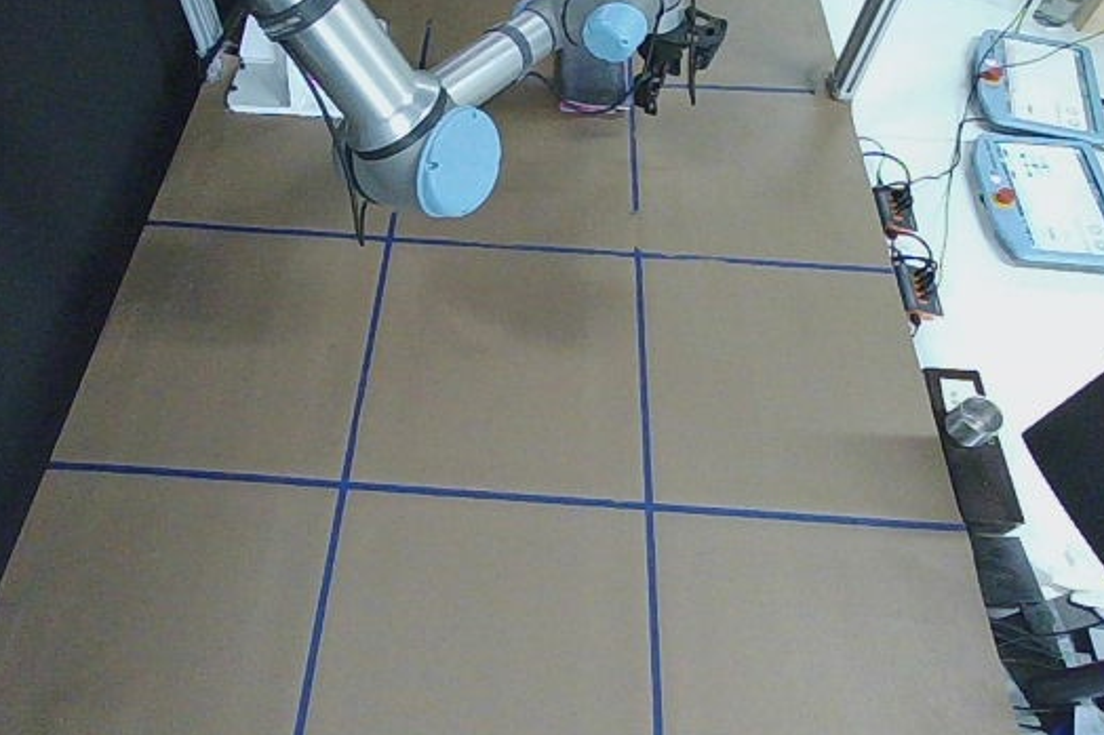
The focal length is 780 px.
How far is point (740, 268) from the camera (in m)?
1.23
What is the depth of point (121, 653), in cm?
91.0
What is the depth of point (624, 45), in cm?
101.9
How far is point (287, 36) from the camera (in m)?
0.69
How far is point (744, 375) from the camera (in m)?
1.11
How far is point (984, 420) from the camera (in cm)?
108.9
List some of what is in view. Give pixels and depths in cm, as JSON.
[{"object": "metal cup", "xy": [970, 422], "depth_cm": 108.0}, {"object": "black tray block", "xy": [980, 479], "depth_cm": 106.6}, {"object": "orange black connector box", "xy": [894, 201], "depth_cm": 138.2}]
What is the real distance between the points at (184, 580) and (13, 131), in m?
0.62
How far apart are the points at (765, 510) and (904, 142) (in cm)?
89.5
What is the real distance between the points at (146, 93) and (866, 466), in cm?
133.3
